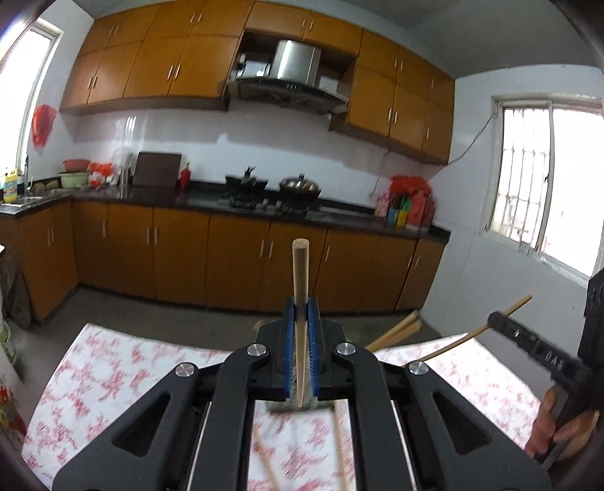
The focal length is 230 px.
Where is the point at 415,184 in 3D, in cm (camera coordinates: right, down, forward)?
(106.6, -56.8, 195.2)

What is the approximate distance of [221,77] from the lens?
1.200 meters

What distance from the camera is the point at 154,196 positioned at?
4.294 feet

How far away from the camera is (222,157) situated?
5.634ft

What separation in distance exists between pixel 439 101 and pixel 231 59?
5.941 feet

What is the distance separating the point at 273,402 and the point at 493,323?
1.139 ft

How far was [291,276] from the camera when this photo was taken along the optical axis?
156.2 centimetres

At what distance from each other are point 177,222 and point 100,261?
0.718 m

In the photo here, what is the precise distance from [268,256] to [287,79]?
1.167 metres

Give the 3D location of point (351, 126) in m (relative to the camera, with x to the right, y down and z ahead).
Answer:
(0.374, -0.889, 1.559)

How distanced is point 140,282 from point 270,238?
974mm

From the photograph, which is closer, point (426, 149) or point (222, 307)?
point (222, 307)

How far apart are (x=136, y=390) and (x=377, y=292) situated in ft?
5.773

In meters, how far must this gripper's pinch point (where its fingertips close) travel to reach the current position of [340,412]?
0.373

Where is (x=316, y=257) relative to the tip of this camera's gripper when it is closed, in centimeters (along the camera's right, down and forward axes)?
(10.4, 4.2, 142.6)

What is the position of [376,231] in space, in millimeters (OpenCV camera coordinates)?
(535, -101, 1599)

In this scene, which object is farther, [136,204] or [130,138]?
[130,138]

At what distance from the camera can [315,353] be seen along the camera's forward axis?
77mm

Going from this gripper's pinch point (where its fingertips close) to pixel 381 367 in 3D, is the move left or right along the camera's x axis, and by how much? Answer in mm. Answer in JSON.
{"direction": "right", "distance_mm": 27}

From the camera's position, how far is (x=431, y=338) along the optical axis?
1651 millimetres

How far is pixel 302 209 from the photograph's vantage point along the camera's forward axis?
5.360 feet

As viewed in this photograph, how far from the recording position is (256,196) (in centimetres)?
160.2

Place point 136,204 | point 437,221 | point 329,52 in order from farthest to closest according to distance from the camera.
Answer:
1. point 437,221
2. point 329,52
3. point 136,204

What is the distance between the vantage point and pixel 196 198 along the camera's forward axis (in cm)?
143.9

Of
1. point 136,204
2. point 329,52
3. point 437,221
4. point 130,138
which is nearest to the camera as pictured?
point 136,204

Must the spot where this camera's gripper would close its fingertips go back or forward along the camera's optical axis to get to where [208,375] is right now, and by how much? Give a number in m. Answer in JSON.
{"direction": "back", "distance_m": 0.064}
